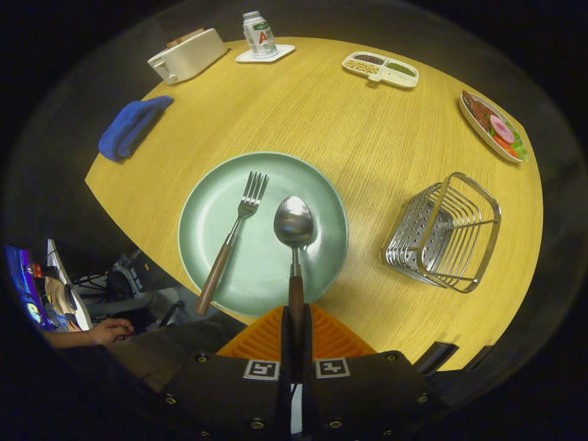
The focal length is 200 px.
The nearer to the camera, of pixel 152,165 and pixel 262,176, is pixel 262,176.
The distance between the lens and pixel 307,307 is 133 mm.
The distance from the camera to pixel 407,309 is 198 mm.
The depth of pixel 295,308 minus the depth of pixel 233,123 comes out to -160 mm.
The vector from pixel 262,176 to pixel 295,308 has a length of 186 mm.
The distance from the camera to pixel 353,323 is 206 mm.
